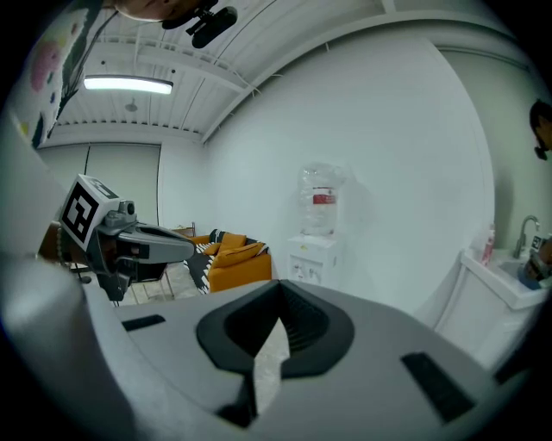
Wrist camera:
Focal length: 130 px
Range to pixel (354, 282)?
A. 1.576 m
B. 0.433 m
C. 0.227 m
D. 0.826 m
D
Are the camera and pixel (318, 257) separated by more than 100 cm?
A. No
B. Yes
A
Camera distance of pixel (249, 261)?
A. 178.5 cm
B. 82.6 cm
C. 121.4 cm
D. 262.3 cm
C
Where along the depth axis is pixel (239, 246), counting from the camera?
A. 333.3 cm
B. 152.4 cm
B
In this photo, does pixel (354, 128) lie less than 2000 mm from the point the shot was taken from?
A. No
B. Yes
B
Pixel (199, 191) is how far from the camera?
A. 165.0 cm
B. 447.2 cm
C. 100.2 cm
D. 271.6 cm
D
